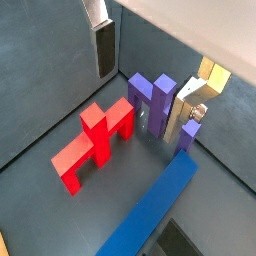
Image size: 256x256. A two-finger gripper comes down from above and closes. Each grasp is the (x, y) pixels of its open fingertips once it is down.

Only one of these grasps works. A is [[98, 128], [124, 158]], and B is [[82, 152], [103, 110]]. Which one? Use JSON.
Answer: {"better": "B", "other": "finger_hits_object"}

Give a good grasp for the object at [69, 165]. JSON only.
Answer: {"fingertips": [[73, 136], [117, 136]]}

